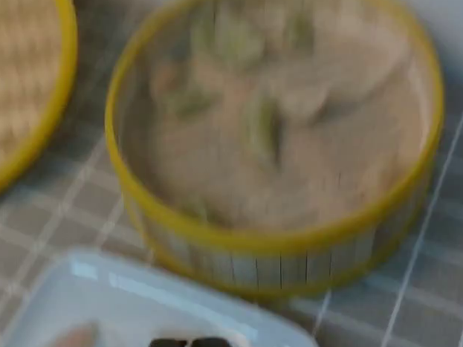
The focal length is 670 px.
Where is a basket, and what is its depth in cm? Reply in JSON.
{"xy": [267, 264], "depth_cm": 48.4}
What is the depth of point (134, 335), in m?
0.518
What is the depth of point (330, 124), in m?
0.561
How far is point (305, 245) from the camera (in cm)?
46.7
